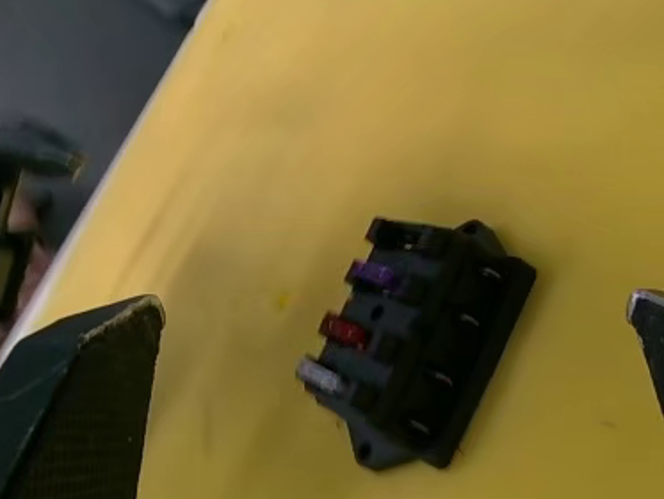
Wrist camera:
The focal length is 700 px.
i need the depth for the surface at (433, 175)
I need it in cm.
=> 25.7 cm.
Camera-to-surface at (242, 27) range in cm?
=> 51.4 cm.
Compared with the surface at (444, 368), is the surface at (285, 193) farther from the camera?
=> Yep.
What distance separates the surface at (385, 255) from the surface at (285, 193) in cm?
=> 13.9 cm.
